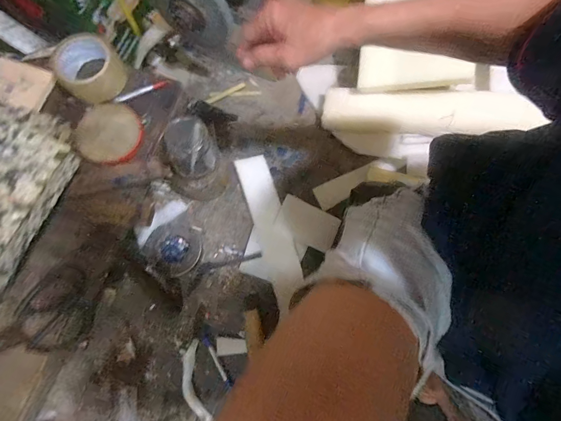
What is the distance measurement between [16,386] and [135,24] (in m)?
0.72

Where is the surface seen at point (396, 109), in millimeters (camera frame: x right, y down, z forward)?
(243, -212, 674)

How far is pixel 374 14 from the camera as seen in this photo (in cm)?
32.1

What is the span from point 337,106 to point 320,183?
0.18m

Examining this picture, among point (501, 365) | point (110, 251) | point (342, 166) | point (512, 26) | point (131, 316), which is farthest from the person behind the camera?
point (342, 166)

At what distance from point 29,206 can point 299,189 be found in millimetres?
470

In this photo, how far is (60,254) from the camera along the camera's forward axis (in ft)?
1.66

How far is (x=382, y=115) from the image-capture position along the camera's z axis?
689mm

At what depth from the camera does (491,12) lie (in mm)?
297

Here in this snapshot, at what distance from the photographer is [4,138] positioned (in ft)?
1.38

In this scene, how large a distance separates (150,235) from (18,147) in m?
0.29

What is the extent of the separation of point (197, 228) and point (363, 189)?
349 millimetres

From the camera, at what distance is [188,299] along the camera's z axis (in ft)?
2.12

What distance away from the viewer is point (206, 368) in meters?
0.61

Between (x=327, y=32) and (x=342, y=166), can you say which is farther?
(x=342, y=166)

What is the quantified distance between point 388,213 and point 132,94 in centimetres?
46.1

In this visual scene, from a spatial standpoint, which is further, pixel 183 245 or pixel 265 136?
pixel 265 136

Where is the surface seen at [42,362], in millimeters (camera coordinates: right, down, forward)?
(-353, 225, 477)

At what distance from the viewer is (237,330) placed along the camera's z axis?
628 mm

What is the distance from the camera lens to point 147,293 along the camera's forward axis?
639 mm

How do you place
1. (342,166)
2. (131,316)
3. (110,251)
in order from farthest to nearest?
1. (342,166)
2. (131,316)
3. (110,251)

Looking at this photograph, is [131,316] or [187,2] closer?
[187,2]

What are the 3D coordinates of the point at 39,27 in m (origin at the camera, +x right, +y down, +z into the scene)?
(-0.465, -0.353, 0.622)
